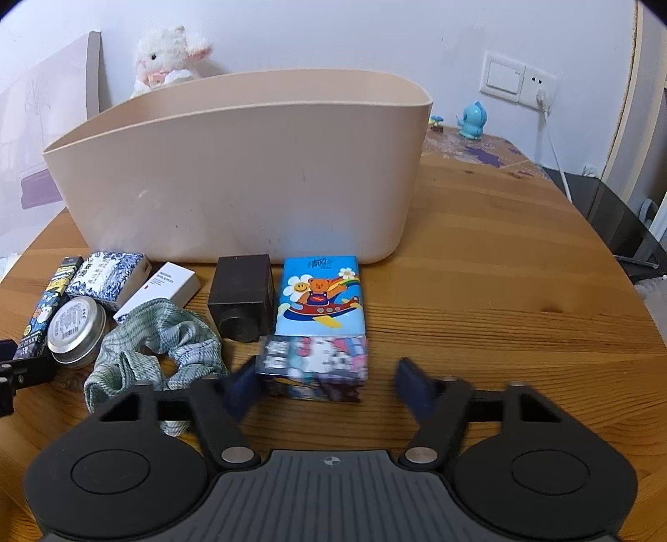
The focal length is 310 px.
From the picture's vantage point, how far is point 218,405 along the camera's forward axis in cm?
7.8

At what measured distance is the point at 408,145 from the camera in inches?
5.94

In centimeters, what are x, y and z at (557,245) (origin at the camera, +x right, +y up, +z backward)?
(23.1, 4.9, -25.5)

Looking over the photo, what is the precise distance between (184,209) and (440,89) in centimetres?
52.8

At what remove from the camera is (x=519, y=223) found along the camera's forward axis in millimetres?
278

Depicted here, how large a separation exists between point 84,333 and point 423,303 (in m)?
0.224

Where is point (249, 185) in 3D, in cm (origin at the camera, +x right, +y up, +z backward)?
(-4.5, 6.0, -16.2)

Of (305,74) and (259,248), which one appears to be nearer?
(259,248)

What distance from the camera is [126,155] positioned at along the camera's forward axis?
14.0cm

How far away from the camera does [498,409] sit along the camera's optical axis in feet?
0.258

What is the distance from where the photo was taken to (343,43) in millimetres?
420

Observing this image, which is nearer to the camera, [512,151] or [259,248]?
[259,248]

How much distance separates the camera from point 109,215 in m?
0.177

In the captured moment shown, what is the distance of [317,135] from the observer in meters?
0.140

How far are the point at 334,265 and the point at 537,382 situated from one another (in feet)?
0.486

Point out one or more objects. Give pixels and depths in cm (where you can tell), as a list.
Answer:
- beige bin [234,175]: 15.6 cm
- blue bear tissue pack [321,296]: 17.3 cm
- small cartoon-printed box [313,367]: 13.9 cm
- checked cloth scrunchie [158,355]
- wooden table [500,313]: 19.5 cm

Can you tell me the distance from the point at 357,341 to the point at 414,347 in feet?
0.148

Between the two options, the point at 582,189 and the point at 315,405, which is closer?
the point at 315,405
